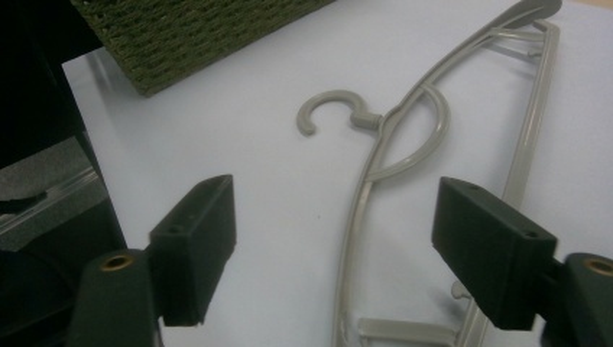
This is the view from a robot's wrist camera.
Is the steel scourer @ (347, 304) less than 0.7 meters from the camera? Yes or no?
I don't see the steel scourer anywhere in the frame.
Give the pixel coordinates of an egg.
This photo doesn't show any egg.
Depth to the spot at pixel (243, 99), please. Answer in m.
0.338 meters
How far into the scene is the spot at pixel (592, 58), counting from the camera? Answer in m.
0.281 meters
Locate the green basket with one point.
(187, 36)
